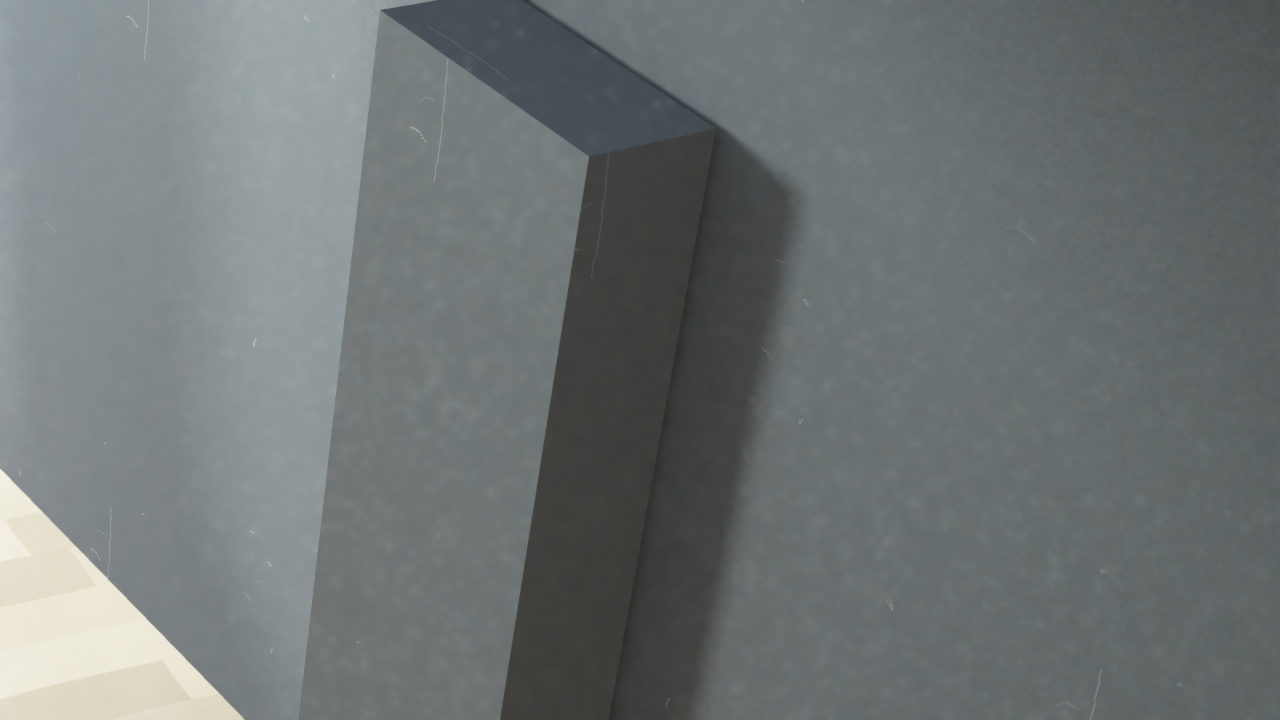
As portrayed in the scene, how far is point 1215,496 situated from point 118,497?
0.31m

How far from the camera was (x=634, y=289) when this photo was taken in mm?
451

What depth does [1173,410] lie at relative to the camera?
15.22 inches

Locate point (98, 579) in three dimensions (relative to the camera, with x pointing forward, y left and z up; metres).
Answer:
(0.796, 0.149, -0.060)

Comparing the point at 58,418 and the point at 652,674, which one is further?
the point at 58,418

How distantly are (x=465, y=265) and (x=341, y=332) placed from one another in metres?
0.09

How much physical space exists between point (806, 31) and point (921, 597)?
0.09 metres

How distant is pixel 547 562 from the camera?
470 millimetres

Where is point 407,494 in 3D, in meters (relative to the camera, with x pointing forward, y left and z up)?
(0.490, 0.039, -0.023)

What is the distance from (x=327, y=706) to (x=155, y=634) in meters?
0.26

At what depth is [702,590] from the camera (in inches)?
18.73

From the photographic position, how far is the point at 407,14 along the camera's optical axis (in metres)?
0.47

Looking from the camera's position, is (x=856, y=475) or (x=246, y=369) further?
(x=246, y=369)

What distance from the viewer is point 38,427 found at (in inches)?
25.77

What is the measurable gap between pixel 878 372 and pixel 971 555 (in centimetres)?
3.1

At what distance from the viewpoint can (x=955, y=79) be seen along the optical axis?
0.41 m

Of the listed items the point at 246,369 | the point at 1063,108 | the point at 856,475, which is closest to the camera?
the point at 1063,108

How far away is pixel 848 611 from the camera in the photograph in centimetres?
44.8

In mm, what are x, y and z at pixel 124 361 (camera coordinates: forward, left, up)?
(616, 110, 0)

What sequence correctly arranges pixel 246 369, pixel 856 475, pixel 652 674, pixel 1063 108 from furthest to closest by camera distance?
pixel 246 369, pixel 652 674, pixel 856 475, pixel 1063 108

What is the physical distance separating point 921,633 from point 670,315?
0.215 ft

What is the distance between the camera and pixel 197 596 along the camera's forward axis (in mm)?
613
